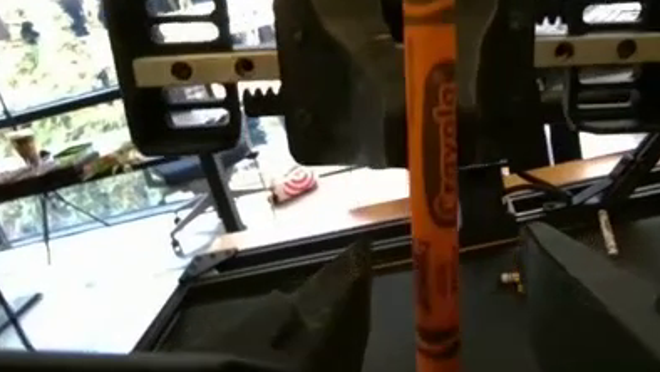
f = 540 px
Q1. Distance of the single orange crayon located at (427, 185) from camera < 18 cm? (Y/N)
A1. Y

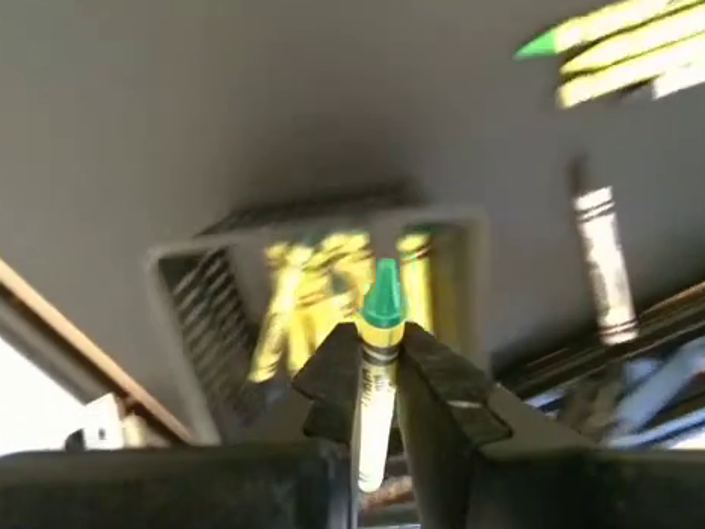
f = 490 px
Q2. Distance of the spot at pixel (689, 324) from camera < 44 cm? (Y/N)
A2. Y

